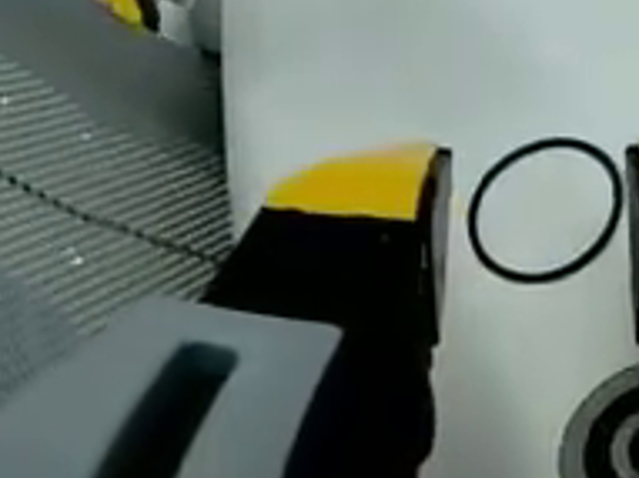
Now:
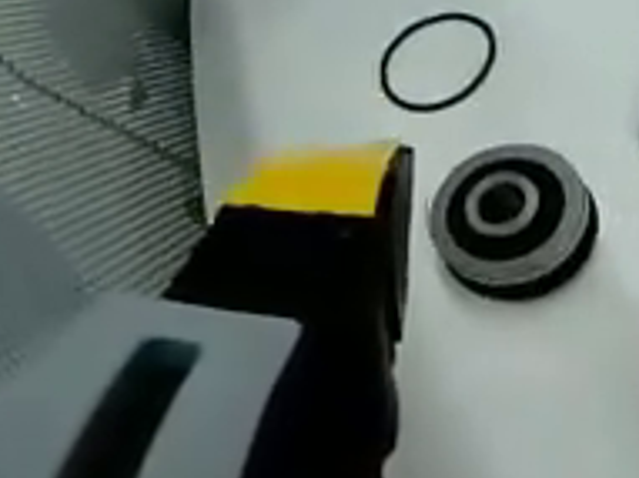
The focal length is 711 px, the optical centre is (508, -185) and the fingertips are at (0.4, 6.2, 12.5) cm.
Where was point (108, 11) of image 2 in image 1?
[109, 106]
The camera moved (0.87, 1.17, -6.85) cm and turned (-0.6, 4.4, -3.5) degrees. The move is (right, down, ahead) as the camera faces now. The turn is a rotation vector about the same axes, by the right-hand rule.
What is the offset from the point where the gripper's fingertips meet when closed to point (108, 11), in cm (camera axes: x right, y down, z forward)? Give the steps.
In image 1: (109, 106)
Lens distortion: too large to triangulate
Estimated depth ≈ 27.7 cm
Right of the camera ≈ -18.2 cm
Down from the camera ≈ 8.9 cm
Offset = (right, down, depth) - fingertips = (-18.2, 8.9, 27.7) - (0.4, 6.2, 12.5) = (-18.6, 2.7, 15.2) cm
Between the fingers? no
